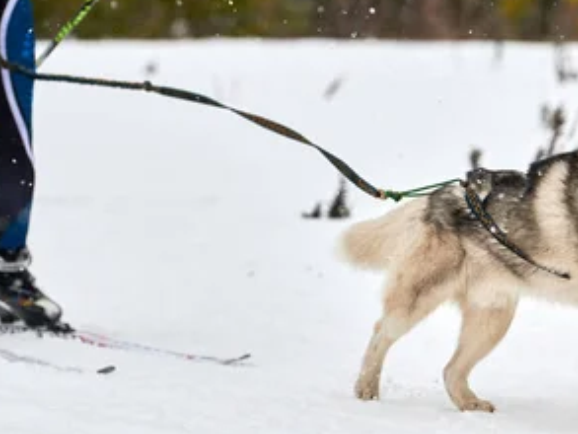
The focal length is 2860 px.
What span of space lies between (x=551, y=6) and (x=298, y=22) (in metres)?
10.8

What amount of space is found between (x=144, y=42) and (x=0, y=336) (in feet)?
54.2

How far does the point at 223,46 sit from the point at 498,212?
48.8 ft

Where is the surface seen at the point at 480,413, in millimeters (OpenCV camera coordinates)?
(544, 558, 8143)

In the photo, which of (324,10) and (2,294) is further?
(324,10)

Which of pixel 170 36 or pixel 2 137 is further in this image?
pixel 170 36

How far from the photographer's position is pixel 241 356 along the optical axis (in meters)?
9.40

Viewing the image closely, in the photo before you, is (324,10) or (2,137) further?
(324,10)

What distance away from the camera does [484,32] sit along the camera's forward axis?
30092mm

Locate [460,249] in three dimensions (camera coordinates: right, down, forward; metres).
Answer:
(0.52, 0.10, 8.69)

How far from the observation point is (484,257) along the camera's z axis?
8.65 metres

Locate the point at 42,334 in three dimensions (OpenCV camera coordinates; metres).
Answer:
(-0.78, 0.37, 9.06)

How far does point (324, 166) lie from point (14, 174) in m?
7.34

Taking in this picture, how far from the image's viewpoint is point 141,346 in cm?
920

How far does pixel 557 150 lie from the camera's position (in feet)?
50.1

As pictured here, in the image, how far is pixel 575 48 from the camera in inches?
883

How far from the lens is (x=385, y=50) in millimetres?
22616

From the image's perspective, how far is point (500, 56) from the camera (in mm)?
21076

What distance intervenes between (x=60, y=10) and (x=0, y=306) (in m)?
27.9

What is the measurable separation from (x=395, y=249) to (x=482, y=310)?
339 mm

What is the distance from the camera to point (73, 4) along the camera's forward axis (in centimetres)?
3669
